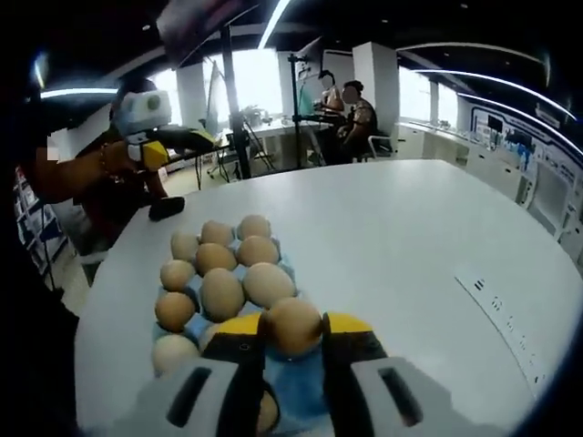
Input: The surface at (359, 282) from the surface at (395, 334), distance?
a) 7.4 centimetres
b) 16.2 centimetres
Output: a
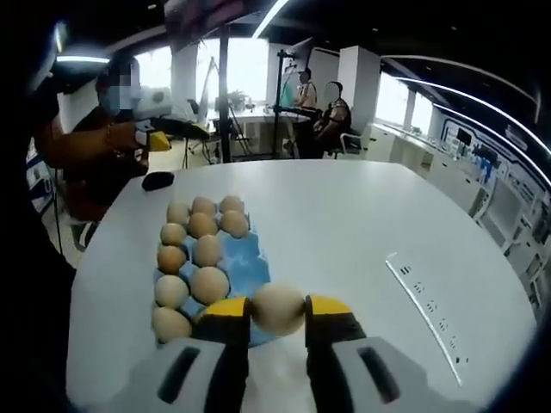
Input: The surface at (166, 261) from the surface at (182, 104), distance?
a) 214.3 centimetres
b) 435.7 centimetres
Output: b
